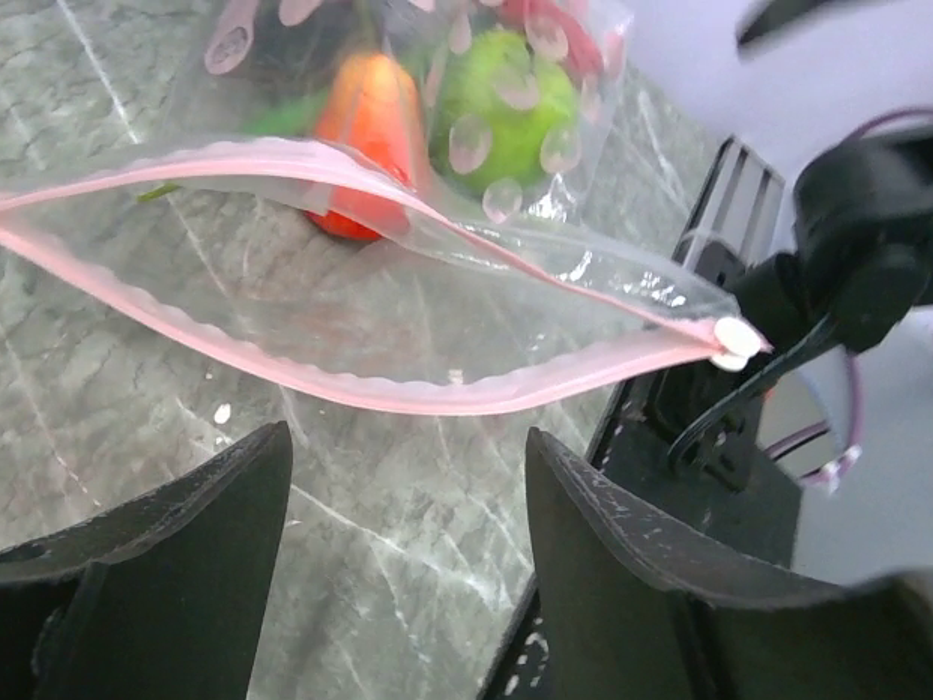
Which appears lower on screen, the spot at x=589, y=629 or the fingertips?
In the picture, the spot at x=589, y=629 appears lower than the fingertips.

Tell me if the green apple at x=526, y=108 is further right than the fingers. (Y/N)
Y.

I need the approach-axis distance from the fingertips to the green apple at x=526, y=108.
8.0 inches in the pointing direction.

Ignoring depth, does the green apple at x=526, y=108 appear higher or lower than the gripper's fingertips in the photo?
The green apple at x=526, y=108 is higher in the photo.

